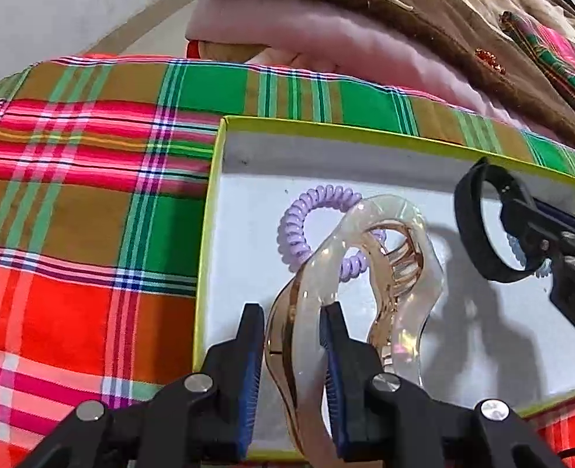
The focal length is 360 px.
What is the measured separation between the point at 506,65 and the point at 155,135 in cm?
50.0

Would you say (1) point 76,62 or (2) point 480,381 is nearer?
(2) point 480,381

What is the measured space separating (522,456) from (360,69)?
0.379m

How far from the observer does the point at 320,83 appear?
0.792 ft

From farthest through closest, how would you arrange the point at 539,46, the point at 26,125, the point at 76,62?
the point at 539,46, the point at 76,62, the point at 26,125

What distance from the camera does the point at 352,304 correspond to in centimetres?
17.0

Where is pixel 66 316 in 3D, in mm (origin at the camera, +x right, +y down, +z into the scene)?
(-102, 39, 141)

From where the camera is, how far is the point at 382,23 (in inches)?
13.02

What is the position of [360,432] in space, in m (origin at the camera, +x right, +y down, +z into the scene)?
(0.016, 0.043, 0.069)

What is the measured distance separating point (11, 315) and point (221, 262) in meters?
0.110

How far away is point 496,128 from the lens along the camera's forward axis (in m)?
0.264

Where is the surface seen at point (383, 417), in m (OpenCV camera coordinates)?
(0.022, 0.042, 0.072)

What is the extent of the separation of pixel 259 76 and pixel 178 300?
16.2 centimetres

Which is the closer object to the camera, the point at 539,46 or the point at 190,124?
the point at 190,124

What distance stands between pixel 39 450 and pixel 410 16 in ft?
1.437

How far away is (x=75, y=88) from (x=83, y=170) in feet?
0.258

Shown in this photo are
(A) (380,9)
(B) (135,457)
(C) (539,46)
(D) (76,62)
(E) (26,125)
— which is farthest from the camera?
(C) (539,46)

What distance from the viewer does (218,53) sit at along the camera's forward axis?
40.5 cm

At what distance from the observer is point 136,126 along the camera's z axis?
19.9 centimetres

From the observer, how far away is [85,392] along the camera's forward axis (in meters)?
0.127

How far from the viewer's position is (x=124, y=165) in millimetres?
185

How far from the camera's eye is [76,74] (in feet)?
0.694

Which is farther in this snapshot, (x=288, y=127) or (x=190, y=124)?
(x=190, y=124)
